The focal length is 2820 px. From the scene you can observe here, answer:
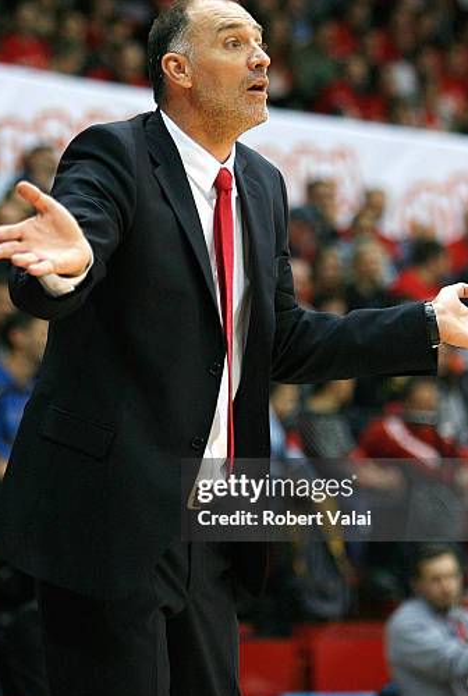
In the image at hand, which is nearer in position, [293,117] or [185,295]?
[185,295]

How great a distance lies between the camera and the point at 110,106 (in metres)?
16.6

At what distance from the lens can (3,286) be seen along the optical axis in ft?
44.1

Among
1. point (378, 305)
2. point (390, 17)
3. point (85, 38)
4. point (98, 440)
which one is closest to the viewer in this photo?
point (98, 440)

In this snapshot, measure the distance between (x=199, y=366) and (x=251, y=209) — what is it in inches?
19.0

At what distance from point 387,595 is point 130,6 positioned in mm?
9062

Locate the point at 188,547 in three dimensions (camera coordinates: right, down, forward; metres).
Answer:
(-0.08, 0.36, 5.13)

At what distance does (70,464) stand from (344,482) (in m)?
1.01

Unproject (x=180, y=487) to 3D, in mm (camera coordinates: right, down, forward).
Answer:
(-96, 251, 5046)

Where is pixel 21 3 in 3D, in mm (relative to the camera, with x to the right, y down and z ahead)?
(-1407, -2284, 18670)

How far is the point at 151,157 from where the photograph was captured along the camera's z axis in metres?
5.26

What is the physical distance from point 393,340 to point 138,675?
97 cm

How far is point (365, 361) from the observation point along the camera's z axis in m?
5.58

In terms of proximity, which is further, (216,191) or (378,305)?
(378,305)

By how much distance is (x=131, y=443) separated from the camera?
4.97 m

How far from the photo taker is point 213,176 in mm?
5384

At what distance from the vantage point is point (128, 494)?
496 cm

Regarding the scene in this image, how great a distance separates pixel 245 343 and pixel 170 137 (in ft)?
1.40

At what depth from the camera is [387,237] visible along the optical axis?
64.1 feet

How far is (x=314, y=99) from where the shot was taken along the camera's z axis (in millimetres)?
21802

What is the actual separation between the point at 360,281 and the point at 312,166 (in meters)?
1.71

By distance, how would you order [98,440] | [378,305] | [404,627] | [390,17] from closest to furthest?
[98,440] → [404,627] → [378,305] → [390,17]
